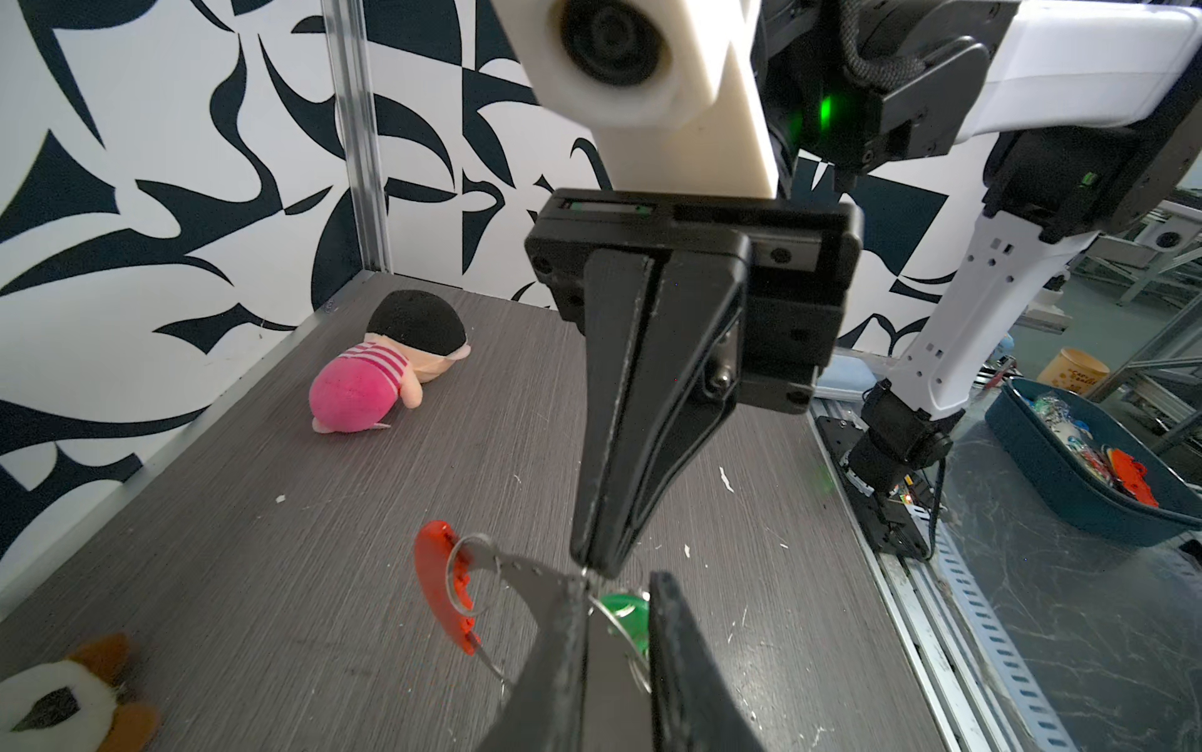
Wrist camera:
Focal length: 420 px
Relative position in the image: is the dark blue tray located at (1091, 505) right or left of the pink plush toy?
(1) right
(2) left
1
Looking at the frame, which way is the dark blue tray located at (1091, 505) from the pink plush toy, up or down?
(1) up
(2) down
2
With the gripper fingers opening to 20 cm, is the pink plush toy too wide to fit between them?
(1) No
(2) Yes
1
